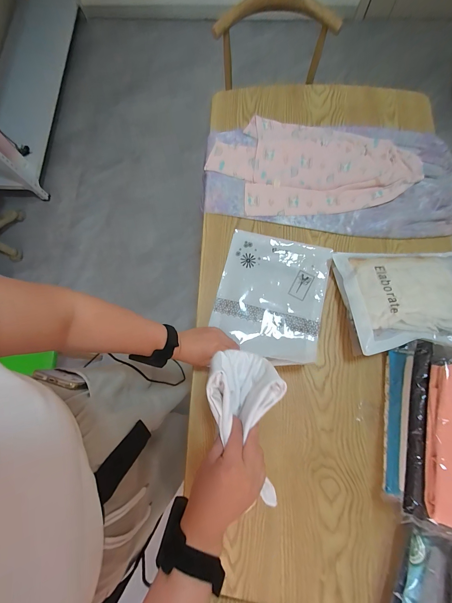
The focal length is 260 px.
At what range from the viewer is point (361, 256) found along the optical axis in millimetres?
570

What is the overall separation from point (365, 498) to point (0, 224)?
1932 millimetres

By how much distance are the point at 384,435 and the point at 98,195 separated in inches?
68.19

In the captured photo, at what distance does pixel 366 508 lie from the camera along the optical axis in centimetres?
49.4

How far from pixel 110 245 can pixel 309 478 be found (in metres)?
1.417

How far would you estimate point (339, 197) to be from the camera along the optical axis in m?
0.649

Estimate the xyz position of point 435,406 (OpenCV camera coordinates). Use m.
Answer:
(0.332, 0.166, 0.412)

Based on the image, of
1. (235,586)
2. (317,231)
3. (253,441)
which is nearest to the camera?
(253,441)

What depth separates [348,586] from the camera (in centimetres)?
46.6

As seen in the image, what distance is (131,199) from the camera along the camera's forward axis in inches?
59.97

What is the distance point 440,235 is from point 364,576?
0.721 metres

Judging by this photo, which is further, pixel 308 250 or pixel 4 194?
pixel 4 194

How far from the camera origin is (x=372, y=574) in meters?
0.467

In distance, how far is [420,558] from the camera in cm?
41.4

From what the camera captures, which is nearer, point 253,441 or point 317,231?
point 253,441

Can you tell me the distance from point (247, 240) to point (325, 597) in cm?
70.6

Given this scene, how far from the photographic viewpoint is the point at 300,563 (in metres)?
0.477

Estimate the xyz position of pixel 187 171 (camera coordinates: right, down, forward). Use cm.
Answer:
(-21.8, -72.8, 145.6)

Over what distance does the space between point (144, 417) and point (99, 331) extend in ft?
0.646

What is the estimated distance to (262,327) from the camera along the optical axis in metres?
0.571

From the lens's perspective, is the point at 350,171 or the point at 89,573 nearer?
the point at 89,573

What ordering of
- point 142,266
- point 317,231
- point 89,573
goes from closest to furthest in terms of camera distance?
point 89,573 < point 317,231 < point 142,266

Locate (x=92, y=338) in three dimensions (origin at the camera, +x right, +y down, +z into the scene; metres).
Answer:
(-0.179, 0.050, 0.351)
